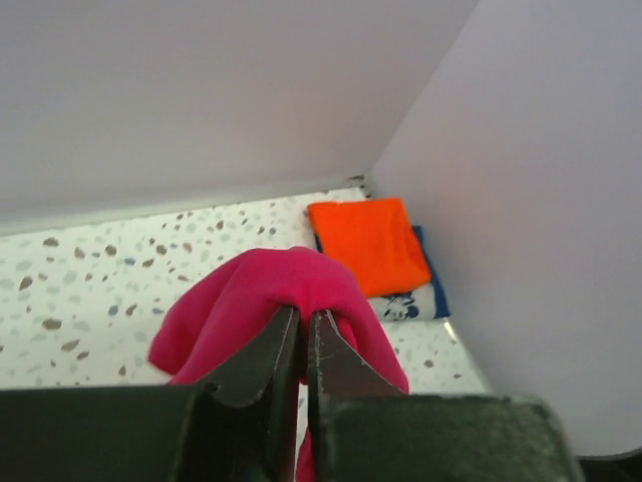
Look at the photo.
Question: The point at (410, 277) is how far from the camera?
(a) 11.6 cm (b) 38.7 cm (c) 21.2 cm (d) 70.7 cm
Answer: (d) 70.7 cm

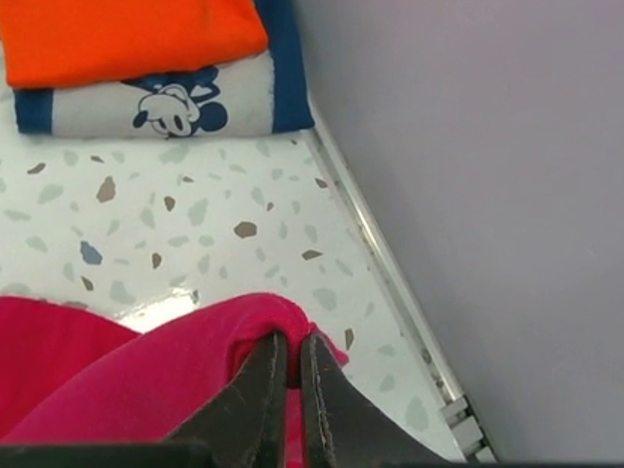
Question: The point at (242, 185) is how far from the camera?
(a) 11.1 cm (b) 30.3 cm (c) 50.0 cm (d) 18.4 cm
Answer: (c) 50.0 cm

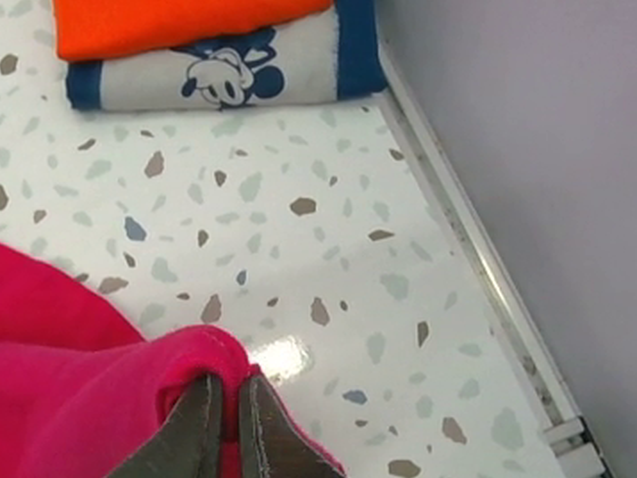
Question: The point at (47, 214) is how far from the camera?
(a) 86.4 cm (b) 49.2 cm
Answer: (b) 49.2 cm

